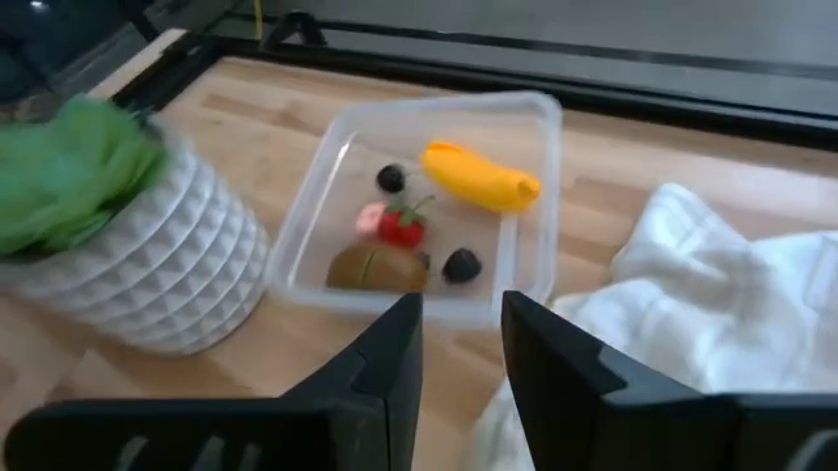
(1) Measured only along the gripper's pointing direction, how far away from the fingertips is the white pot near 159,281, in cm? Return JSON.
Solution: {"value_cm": 13.2}
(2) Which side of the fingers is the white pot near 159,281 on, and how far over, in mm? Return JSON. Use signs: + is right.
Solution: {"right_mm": -172}
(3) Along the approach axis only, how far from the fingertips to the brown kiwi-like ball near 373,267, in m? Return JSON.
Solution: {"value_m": 0.145}
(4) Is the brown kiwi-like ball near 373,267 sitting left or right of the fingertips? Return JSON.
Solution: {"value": "left"}
